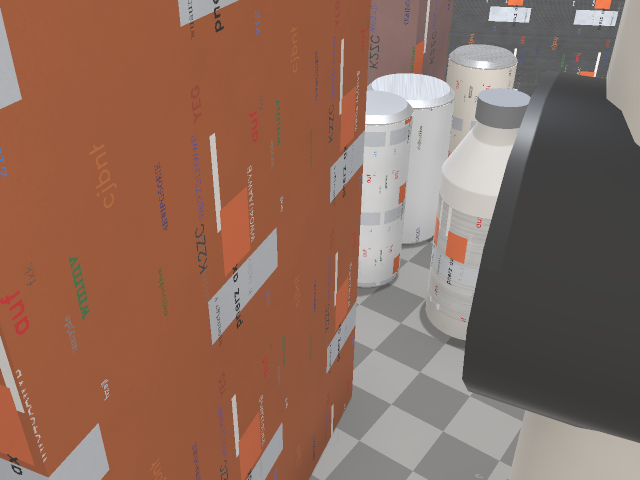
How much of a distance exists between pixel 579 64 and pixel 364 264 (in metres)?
2.505

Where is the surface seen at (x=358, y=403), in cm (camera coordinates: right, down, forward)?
(2.3, 9.6, 40.1)

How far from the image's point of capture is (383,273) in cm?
48.8

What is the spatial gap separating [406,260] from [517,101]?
17.7 centimetres

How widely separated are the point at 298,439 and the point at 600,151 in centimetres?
21.5

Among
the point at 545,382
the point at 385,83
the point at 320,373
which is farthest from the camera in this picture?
the point at 385,83

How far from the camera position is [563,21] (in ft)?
8.510

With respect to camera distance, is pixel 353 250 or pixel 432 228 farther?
pixel 432 228

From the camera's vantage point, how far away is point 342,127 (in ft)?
0.929

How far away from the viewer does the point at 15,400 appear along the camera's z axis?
139mm

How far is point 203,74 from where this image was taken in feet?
0.570

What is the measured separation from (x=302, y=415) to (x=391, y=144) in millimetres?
191

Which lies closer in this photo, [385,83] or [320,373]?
[320,373]

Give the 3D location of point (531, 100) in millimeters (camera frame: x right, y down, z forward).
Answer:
(52, -34, 167)

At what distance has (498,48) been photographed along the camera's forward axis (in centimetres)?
54.6

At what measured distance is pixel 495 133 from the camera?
389 millimetres

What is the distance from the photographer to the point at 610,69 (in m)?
0.172

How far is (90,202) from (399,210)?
1.119 ft

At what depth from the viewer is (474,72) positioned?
1.705 ft

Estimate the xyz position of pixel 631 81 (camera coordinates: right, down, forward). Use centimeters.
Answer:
(7.2, -3.6, 15.7)

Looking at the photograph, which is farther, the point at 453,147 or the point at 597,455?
the point at 453,147

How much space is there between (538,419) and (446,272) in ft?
0.751

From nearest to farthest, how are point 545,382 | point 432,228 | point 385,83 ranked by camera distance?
point 545,382 < point 385,83 < point 432,228
